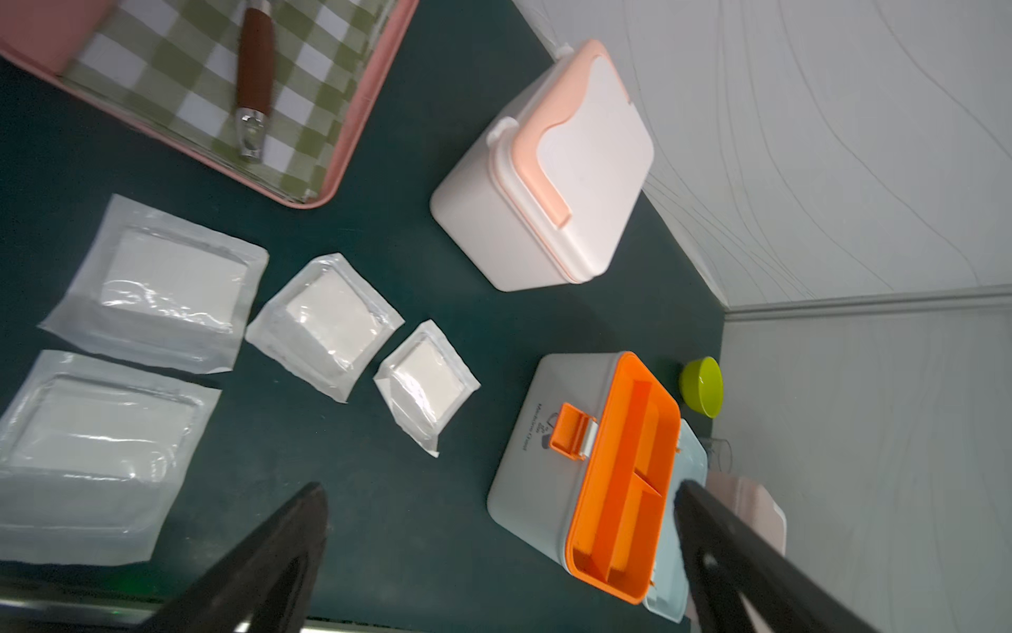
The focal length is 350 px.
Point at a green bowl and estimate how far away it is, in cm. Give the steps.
Pixel: (701, 381)
Endpoints: (695, 360), (710, 417)
Apparent size = sqrt((710 - 695)^2 + (417 - 360)^2) = 59 px
Actual size: about 12.3 cm
Depth = focal length * actual size / apparent size = 350 * 12.3 / 59 = 73.0 cm
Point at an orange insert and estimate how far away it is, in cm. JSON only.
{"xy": [613, 537], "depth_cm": 36.8}
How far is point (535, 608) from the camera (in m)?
0.445
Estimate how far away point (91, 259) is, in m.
0.232
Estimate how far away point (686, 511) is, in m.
0.091
